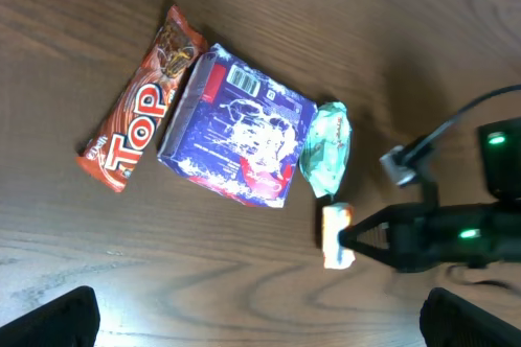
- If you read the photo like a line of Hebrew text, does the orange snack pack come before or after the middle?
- after
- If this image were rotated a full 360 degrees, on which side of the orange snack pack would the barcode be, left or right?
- right
